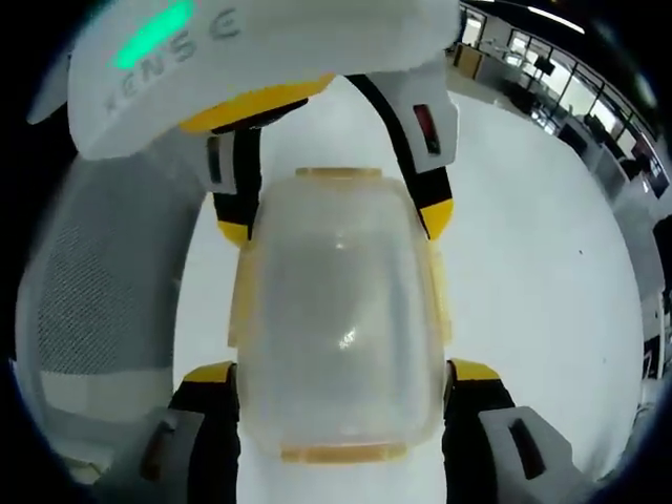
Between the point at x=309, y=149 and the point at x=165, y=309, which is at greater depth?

The point at x=309, y=149

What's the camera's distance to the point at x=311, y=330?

5.6 inches

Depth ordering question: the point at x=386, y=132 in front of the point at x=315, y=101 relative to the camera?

Yes

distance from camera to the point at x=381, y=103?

2.6 inches

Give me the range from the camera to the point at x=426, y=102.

2.5 inches

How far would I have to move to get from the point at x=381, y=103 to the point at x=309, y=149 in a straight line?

8.8 inches

